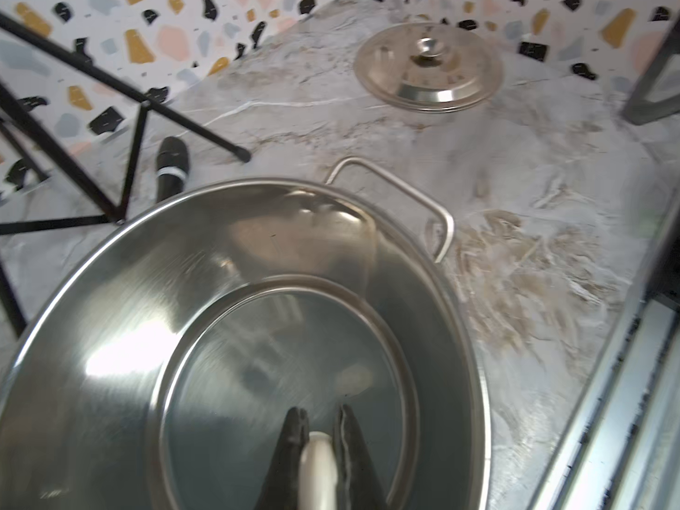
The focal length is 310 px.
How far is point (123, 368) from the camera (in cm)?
25.3
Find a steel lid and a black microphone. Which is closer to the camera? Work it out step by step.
Steel lid: pixel (425, 66), depth ~ 55.5 cm
Black microphone: pixel (172, 160), depth ~ 43.2 cm
Comparison: 43.2 < 55.5
Closer: black microphone
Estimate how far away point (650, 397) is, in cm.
30.2
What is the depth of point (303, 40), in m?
0.643
